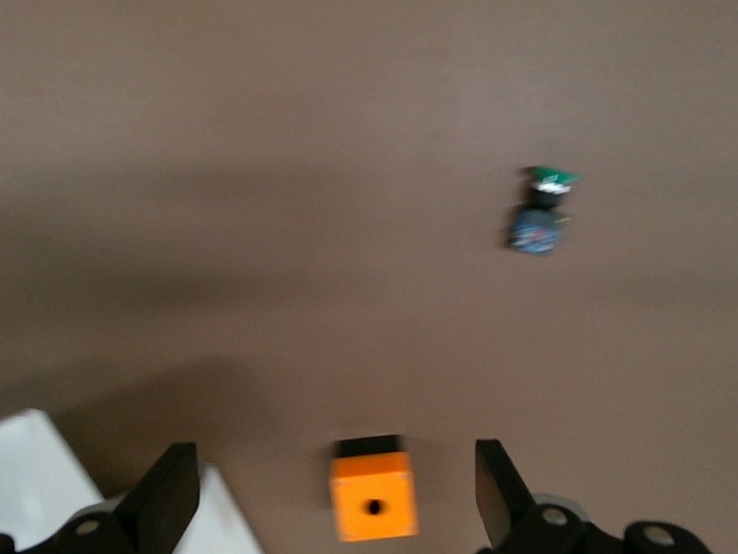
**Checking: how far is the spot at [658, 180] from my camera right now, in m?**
~0.453 meters

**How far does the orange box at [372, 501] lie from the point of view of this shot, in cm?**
~47.9 centimeters

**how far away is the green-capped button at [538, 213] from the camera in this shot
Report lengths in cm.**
~43.5 centimeters

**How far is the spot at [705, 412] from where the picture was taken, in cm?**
~52.5 centimeters

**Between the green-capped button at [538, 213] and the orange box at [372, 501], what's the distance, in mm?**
~329 millimeters

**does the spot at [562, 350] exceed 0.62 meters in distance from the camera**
Nope

